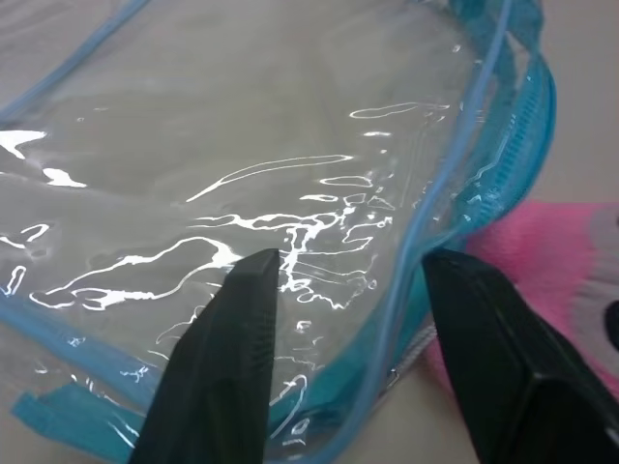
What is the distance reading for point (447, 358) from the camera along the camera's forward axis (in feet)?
0.26

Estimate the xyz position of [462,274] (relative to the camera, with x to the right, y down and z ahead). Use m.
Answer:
(0.030, 0.008, 0.075)

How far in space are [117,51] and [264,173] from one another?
12.0 cm

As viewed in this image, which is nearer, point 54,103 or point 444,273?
point 444,273

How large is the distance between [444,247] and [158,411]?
69mm

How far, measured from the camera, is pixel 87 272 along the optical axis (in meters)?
0.14

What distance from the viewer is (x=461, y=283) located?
7.4cm

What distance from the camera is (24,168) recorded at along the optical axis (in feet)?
0.54

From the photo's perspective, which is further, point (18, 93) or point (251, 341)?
point (18, 93)

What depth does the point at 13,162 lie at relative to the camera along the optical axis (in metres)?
0.17

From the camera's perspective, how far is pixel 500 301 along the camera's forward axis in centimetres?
6.7

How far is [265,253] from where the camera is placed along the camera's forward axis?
3.56 inches

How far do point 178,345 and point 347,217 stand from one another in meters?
0.08

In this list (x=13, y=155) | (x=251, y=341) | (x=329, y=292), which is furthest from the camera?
(x=13, y=155)

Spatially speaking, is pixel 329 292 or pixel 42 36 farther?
pixel 42 36

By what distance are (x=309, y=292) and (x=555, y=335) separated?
70 millimetres

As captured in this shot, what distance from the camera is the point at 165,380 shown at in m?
0.06

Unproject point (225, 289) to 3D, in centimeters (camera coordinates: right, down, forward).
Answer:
(-1.6, 1.1, 7.4)

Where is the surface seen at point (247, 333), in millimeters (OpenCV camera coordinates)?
(-11, 18, 67)

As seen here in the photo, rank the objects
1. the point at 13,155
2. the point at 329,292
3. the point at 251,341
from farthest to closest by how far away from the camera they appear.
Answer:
the point at 13,155 > the point at 329,292 > the point at 251,341

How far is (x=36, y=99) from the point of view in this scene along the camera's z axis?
0.18m

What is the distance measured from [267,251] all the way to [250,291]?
0.02 metres

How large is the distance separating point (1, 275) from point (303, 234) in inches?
4.30
